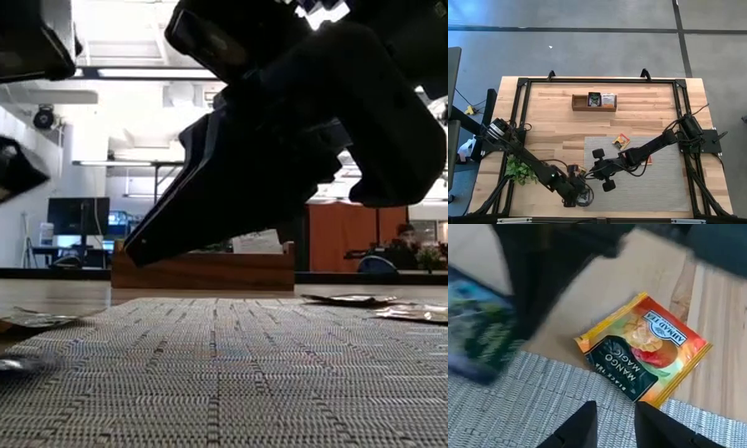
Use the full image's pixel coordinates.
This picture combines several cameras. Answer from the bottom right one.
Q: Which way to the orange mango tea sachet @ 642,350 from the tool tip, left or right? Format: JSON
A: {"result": "right"}
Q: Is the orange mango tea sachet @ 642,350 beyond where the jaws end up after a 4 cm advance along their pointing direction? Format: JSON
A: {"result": true}
